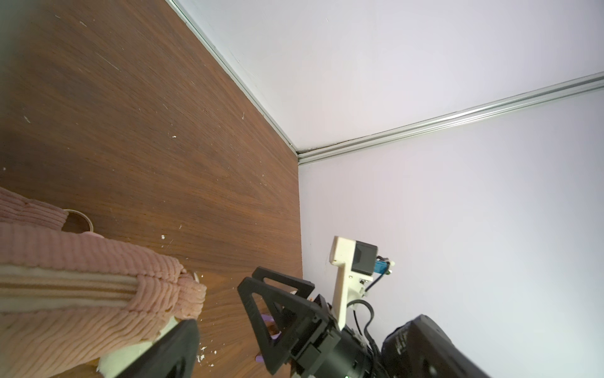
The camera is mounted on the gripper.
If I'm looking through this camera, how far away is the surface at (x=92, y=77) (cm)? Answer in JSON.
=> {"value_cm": 21.8}
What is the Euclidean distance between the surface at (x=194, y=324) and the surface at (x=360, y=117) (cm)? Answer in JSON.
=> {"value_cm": 64.6}
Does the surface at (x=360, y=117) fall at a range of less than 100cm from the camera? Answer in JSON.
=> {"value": true}
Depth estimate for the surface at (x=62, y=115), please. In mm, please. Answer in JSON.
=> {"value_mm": 191}
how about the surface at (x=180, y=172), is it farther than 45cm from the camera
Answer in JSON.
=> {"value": false}
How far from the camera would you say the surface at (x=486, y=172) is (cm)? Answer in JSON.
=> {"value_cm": 57.8}
